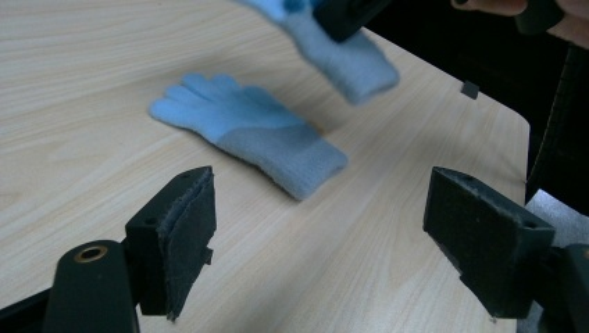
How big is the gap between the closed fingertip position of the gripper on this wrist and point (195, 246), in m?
0.051

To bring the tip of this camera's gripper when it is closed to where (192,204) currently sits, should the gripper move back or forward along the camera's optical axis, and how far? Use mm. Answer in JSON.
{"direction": "back", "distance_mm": 36}

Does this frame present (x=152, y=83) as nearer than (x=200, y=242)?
No

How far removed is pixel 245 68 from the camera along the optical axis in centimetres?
27.6

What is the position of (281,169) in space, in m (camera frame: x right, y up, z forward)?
(-0.008, -0.002, 0.177)

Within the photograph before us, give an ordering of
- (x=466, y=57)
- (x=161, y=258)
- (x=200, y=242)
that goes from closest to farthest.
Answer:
1. (x=161, y=258)
2. (x=200, y=242)
3. (x=466, y=57)

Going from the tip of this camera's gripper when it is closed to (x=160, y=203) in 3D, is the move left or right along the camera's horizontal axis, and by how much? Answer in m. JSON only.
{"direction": "left", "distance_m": 0.042}

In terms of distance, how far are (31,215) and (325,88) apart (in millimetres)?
239

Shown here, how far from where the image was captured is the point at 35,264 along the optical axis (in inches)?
4.87

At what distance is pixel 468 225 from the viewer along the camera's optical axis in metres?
0.078

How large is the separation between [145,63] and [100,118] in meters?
0.074

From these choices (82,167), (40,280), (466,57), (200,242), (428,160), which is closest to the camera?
(200,242)

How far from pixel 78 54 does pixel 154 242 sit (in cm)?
22.9

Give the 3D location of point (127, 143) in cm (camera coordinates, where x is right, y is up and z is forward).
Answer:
(-10.0, 1.4, 18.0)

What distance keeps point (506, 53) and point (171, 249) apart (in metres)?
1.322

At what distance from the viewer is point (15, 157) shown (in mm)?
153

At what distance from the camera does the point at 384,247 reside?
18.0cm

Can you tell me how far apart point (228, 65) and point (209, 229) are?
0.694 feet

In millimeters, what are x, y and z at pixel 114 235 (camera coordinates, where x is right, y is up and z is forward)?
(-84, -32, 141)

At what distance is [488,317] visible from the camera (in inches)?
6.59

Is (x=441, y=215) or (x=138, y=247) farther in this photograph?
(x=441, y=215)

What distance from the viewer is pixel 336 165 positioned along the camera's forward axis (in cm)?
20.0

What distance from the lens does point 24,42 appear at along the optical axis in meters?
0.214

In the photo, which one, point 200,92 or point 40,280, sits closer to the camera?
point 40,280

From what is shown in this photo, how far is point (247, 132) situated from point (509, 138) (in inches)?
11.91

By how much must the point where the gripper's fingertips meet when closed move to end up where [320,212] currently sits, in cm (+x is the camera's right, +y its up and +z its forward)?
(0.6, -2.1, 7.2)

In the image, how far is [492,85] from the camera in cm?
111.9
